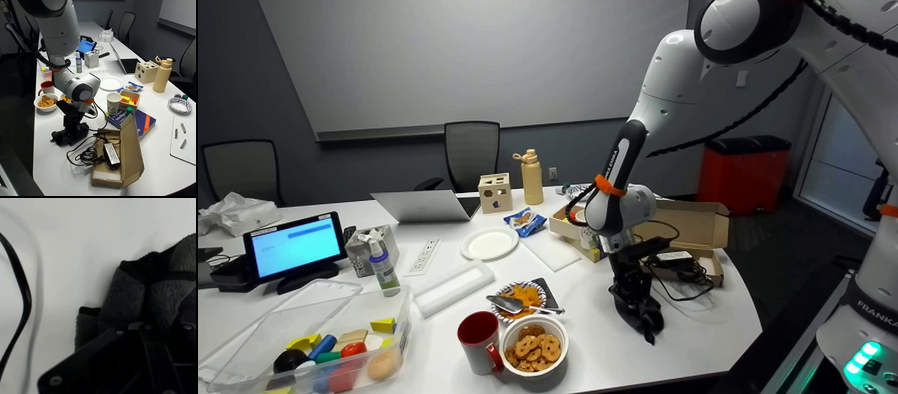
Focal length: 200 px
**Please tell me the depth of the black towel at 161,293 as seen from the camera.
A. 34 mm
B. 132 mm
C. 67 mm**
B. 132 mm

**Need the closer of pixel 164,279 and pixel 74,369 to the camera.
A. pixel 164,279
B. pixel 74,369**
B. pixel 74,369

**Does pixel 128,285 appear deeper in the image than pixel 59,237?
A. Yes
B. No**
B. No

**Distance of pixel 4,255 from the lens?
A. 23 mm
B. 47 mm
C. 203 mm
D. 97 mm**
C. 203 mm

